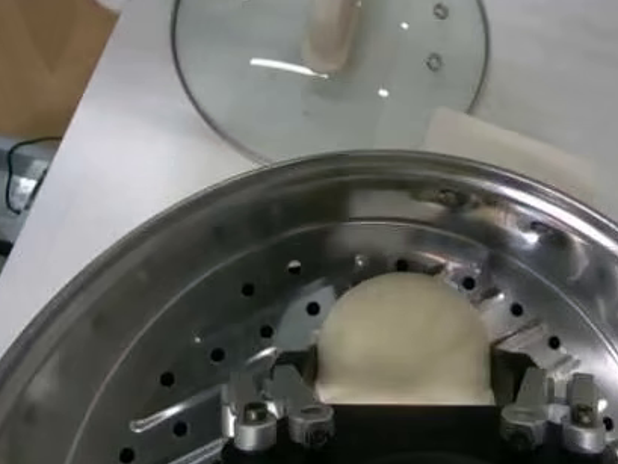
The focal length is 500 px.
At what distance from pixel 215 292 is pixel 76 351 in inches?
2.88

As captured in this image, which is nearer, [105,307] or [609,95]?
[105,307]

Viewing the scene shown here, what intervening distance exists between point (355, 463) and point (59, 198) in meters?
0.37

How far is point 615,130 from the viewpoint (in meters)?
0.42

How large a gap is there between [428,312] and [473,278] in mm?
41

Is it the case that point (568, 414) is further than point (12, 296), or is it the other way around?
point (12, 296)

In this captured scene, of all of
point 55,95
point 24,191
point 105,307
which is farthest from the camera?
point 55,95

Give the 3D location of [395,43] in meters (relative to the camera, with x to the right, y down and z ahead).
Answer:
(0.080, -0.173, 0.448)

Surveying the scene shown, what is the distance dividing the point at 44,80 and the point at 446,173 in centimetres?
132.3

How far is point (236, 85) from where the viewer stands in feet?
1.46

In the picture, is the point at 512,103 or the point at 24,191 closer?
the point at 512,103

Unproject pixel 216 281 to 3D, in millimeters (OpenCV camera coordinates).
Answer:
(-45, 25, 260)

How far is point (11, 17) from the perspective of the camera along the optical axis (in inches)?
52.91

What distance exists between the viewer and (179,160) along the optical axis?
42.9 centimetres

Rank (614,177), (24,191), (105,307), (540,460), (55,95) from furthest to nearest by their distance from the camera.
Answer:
(55,95)
(24,191)
(614,177)
(105,307)
(540,460)

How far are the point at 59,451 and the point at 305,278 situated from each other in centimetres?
12.8

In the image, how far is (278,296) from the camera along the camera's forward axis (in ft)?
0.87

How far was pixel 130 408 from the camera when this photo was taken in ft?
0.77

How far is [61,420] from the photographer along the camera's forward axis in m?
0.21

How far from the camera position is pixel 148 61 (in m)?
0.46

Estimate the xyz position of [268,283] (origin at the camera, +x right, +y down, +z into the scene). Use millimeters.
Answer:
(-20, 27, 264)

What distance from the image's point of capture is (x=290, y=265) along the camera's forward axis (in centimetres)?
26.2

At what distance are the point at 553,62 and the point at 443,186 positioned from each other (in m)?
0.29
